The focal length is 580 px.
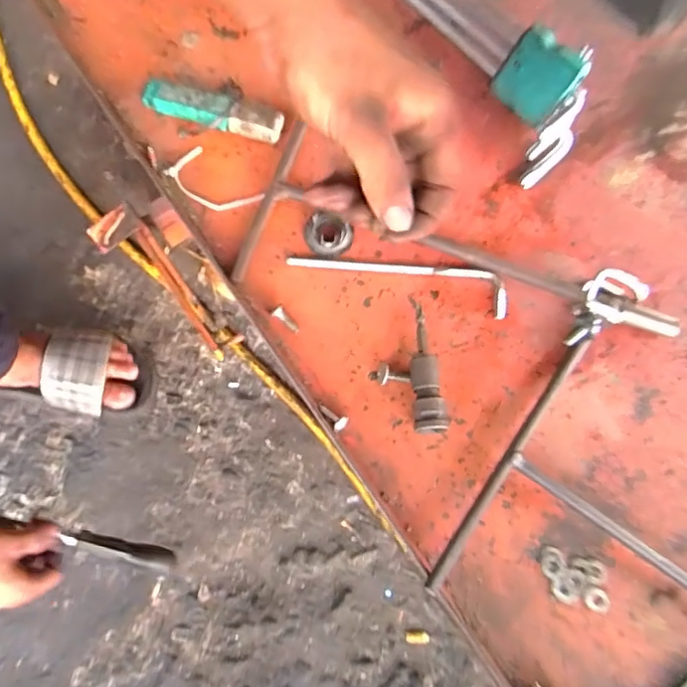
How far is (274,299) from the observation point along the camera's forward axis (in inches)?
15.68

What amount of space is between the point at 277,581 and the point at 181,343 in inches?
13.63

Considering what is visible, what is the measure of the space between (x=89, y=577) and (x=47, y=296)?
0.384 m

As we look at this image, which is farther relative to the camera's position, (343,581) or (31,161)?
(31,161)

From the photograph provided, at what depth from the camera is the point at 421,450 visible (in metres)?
0.379

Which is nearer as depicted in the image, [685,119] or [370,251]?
[370,251]

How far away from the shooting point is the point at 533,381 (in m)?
0.393

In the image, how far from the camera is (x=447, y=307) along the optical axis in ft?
1.329

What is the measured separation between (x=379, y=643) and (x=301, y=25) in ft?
2.284

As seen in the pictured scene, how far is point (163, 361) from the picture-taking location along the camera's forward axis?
0.798 m

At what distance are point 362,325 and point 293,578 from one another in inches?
18.36

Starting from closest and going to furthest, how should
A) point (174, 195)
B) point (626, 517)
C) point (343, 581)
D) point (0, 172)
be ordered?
point (626, 517) → point (174, 195) → point (343, 581) → point (0, 172)

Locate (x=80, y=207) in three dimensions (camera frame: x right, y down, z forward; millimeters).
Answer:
(-385, -199, 832)

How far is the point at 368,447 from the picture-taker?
37.1 centimetres

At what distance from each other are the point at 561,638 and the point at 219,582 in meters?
0.513

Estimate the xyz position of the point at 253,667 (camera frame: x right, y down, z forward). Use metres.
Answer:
(-0.113, 0.403, 0.703)

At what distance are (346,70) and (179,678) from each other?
2.338ft

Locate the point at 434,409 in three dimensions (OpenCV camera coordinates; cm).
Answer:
(5.6, 4.1, 36.3)

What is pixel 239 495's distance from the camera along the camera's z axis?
0.756 m

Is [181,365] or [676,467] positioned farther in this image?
[181,365]

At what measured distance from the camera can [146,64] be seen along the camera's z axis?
1.447ft

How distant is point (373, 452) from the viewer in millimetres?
370

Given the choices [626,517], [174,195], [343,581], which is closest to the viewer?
[626,517]
